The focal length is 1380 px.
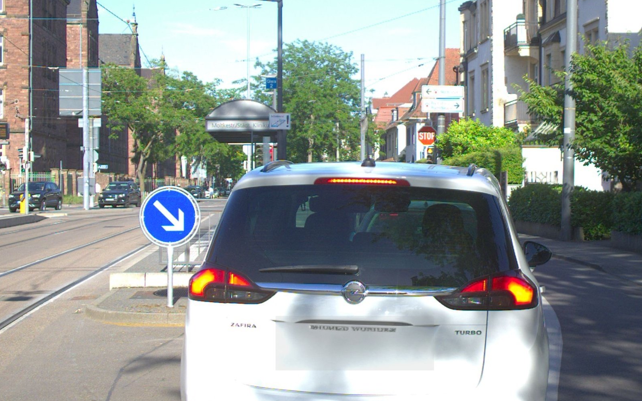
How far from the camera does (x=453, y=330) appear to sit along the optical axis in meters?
6.19

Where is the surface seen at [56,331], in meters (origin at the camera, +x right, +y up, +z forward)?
(-2.71, -1.33, 14.15)

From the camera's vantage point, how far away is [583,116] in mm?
34429

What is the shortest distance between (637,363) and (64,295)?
8717mm

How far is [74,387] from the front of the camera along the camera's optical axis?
10230mm

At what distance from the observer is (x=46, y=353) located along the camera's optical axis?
12.3 m

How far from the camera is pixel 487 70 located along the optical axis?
72.2 meters

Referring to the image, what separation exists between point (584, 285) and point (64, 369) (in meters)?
11.3

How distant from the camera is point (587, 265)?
1035 inches

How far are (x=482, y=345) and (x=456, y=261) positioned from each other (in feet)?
1.53

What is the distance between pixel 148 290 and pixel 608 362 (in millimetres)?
7095

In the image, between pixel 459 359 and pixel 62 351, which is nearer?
pixel 459 359

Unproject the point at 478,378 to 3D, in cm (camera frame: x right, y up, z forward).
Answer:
(72, -80, 624)

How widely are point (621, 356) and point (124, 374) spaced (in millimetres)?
4627

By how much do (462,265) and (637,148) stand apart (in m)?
28.7

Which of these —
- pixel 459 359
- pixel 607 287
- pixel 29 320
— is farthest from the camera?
pixel 607 287

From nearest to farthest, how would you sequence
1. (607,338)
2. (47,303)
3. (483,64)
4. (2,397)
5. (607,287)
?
(2,397) < (607,338) < (47,303) < (607,287) < (483,64)

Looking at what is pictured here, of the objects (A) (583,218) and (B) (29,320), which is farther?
(A) (583,218)

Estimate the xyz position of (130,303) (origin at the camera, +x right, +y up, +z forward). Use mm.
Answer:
(-2129, -1139, 15415)

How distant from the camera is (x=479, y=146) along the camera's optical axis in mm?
57639

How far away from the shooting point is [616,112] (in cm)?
3443

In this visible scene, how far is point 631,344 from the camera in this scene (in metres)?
13.5

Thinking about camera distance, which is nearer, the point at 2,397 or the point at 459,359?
the point at 459,359
